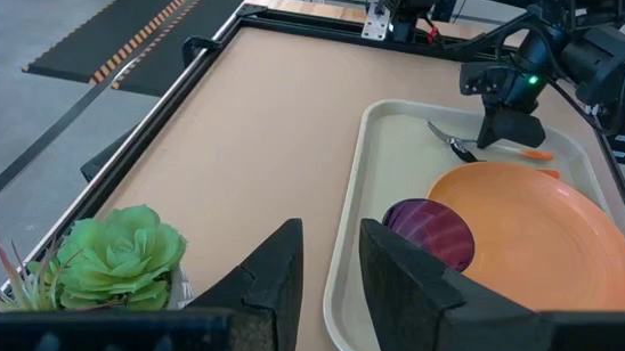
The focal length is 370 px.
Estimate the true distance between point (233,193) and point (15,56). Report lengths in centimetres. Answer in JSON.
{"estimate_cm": 261.4}
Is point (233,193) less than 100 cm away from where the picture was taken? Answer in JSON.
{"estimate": true}
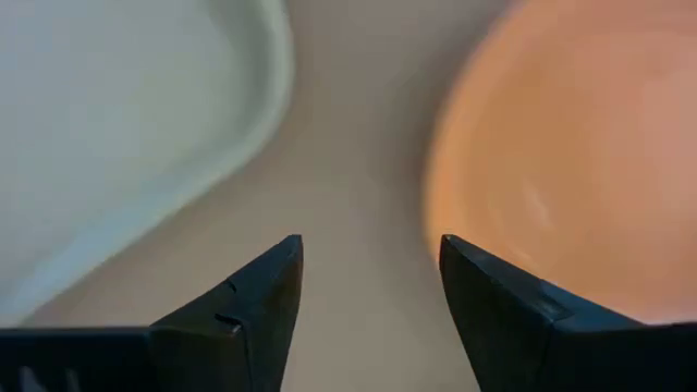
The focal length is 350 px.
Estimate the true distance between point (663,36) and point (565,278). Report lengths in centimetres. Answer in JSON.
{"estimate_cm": 17.7}
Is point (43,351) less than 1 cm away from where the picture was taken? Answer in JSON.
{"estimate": false}
